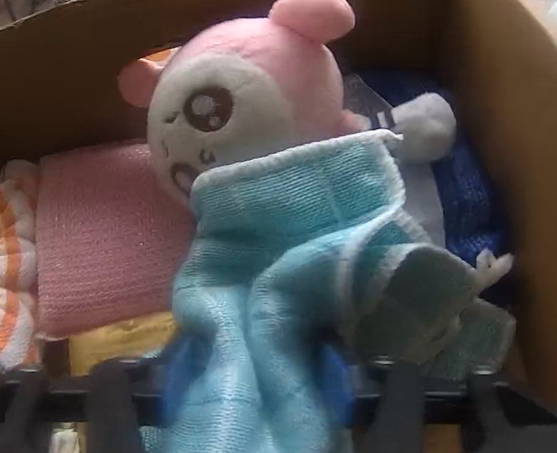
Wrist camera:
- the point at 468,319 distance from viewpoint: 145 mm.
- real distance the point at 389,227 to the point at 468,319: 50 mm.
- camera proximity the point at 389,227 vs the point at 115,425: The point at 115,425.
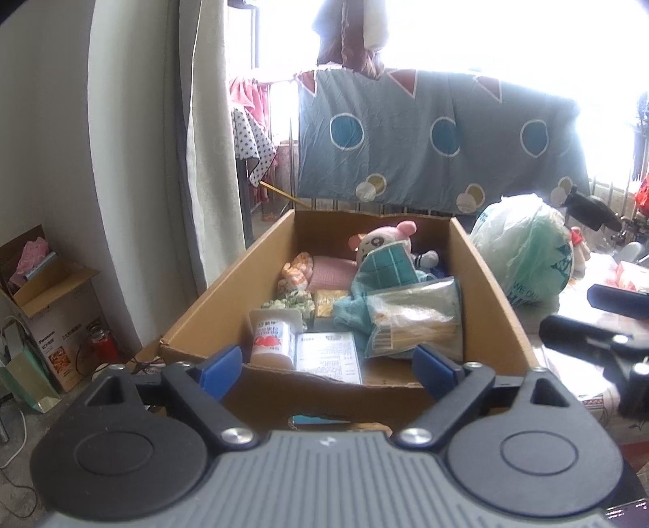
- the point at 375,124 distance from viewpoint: 1462 mm.
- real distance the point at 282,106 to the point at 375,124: 628 mm.
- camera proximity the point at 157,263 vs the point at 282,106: The point at 157,263.
